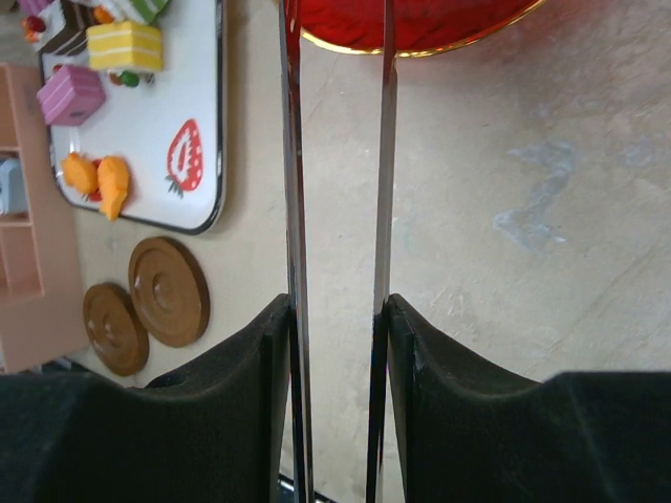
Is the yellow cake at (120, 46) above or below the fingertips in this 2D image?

above

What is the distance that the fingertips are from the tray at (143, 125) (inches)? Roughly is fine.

12 inches

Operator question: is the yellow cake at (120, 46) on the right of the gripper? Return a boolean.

false

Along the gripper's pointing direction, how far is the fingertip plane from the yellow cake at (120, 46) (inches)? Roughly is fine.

10 inches

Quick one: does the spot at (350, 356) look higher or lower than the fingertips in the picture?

lower

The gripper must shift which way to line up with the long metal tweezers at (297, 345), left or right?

left

